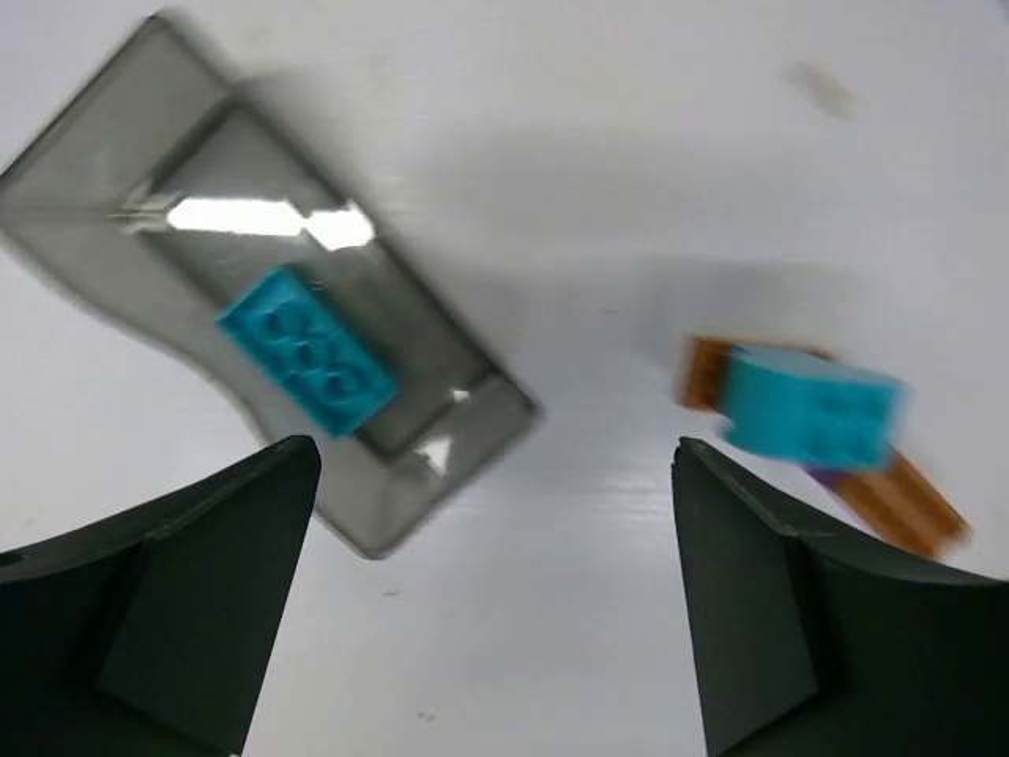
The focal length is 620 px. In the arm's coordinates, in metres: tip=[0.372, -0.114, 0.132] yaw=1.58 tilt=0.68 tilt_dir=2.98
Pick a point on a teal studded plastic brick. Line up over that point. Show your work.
Teal studded plastic brick: pixel (278, 322)
Going straight down, the gripper lands at: (454, 364)
Gap right in the image ≈ -0.066 m
Gap up in the image ≈ 0.022 m
Image right, in the arm's axes = (cos(yaw), sin(yaw)) = (cos(1.58), sin(1.58)) = (-0.009, 1.000)
Image up, in the arm's axes = (-sin(yaw), cos(yaw)) = (-1.000, -0.009)
Move = gap right × image right + gap up × image up = -0.066 × (-0.009, 1.000) + 0.022 × (-1.000, -0.009) = (-0.021, -0.066) m
New position = tip + move = (0.372, -0.114) + (-0.021, -0.066) = (0.351, -0.180) m
Distance to move = √((-0.021)² + (-0.066)²) = 0.069 m
Lined up before moving (within 0.02 m)? 0.069 ≥ 0.02, so no
